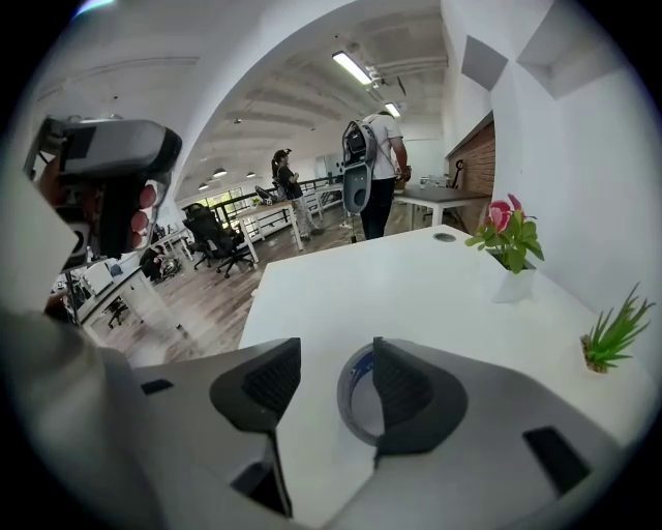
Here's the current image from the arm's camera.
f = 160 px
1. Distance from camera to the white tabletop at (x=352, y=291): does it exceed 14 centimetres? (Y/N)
Y
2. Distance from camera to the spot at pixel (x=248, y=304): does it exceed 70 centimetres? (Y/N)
Y
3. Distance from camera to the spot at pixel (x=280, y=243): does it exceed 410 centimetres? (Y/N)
N
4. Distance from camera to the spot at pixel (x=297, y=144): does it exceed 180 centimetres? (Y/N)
Y
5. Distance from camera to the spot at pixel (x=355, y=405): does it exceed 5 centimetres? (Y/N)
Y
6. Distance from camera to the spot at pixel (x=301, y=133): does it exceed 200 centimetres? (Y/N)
Y
